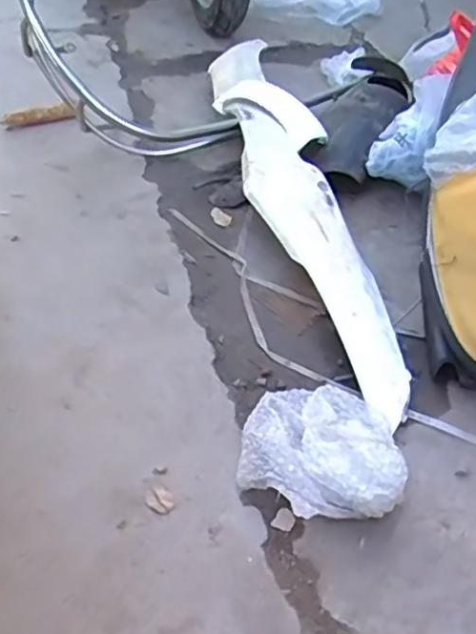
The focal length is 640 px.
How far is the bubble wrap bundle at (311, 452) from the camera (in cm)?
71.4
